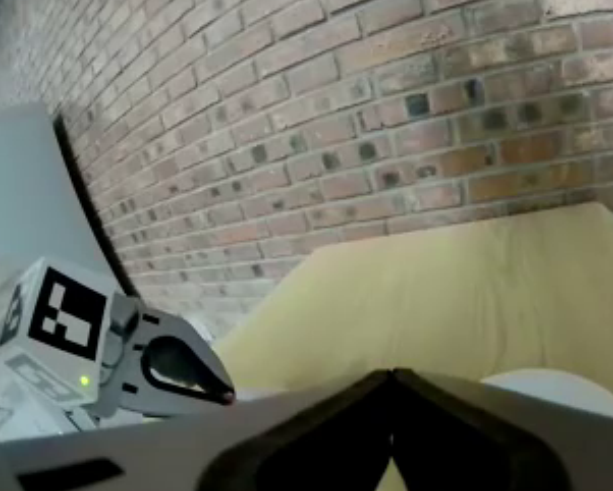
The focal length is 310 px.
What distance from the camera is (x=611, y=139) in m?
0.334

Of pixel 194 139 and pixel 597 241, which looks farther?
pixel 194 139

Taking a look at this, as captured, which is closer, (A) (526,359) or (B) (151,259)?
(A) (526,359)

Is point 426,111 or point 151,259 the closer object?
point 426,111

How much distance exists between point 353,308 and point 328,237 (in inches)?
12.29

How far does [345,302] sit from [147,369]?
0.918 ft

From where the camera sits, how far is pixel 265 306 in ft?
1.816

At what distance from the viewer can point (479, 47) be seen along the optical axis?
15.37 inches

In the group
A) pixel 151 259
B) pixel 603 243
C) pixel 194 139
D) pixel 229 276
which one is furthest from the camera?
pixel 151 259

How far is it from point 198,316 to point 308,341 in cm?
91.9

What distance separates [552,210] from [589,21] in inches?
13.45

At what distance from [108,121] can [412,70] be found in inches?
39.78

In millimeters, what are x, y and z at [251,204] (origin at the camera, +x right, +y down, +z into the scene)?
(-142, -103, 798)

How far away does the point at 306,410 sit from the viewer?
0.278ft

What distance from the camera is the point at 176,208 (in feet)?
3.172

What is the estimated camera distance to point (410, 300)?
393 mm

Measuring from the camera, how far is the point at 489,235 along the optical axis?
1.493ft

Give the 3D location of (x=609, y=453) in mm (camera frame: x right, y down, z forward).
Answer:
(60, 48, 38)

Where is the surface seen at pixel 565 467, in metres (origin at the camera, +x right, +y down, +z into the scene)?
(0.047, 0.047, 0.040)

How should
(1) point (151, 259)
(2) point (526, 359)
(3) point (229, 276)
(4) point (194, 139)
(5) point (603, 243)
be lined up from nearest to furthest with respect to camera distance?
(2) point (526, 359)
(5) point (603, 243)
(4) point (194, 139)
(3) point (229, 276)
(1) point (151, 259)

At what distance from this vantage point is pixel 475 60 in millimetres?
404

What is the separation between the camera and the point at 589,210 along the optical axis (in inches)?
14.67

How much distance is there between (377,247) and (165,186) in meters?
0.696
